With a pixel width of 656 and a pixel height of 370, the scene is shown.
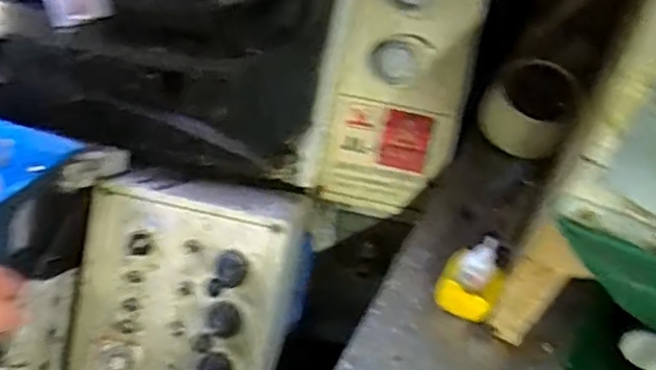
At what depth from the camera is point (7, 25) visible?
58.4 cm

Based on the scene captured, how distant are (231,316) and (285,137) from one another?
0.268 metres

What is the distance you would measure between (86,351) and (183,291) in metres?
0.140

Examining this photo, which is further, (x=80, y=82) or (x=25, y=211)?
(x=80, y=82)

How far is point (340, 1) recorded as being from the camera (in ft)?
3.022

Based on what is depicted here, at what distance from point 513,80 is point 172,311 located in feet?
1.745

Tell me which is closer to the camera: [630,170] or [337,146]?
[630,170]

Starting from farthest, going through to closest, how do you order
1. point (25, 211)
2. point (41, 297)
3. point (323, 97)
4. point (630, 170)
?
point (323, 97) → point (41, 297) → point (25, 211) → point (630, 170)

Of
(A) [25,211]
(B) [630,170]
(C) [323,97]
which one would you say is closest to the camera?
(B) [630,170]

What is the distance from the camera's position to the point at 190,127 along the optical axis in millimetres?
747

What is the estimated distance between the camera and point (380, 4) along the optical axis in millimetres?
915

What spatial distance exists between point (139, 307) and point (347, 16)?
0.467 m

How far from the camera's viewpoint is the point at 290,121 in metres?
0.916

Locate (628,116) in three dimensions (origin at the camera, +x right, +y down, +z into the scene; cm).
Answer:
(24.1, -5.5, 54.3)

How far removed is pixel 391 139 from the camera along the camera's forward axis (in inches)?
37.39

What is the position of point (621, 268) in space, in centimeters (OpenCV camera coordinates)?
(24.5, 7.0, 56.5)

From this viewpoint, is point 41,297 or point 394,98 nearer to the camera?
point 41,297

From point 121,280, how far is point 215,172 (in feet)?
0.721

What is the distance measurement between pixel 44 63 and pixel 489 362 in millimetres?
599

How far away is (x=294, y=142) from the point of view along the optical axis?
92.6 cm

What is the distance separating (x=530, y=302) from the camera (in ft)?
2.288

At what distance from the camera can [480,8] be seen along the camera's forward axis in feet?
2.971

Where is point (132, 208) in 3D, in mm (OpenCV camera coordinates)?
(-219, 26, 758)
